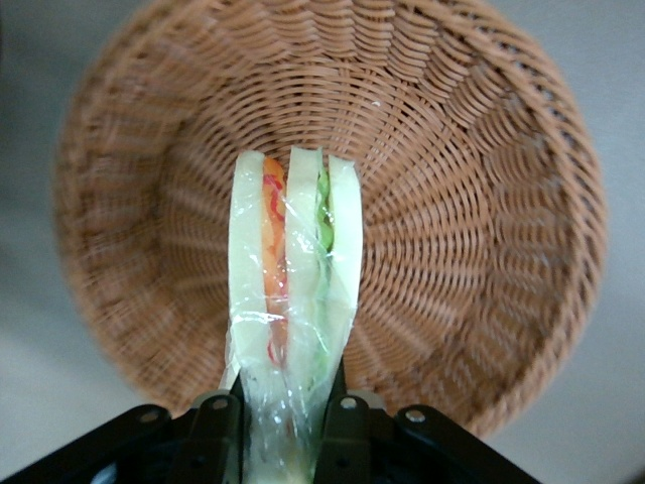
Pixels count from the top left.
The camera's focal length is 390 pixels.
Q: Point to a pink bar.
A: There isn't a pink bar in this view.
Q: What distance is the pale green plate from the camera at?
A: This image doesn't seem to have a pale green plate in it.
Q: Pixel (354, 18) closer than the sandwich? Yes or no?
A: No
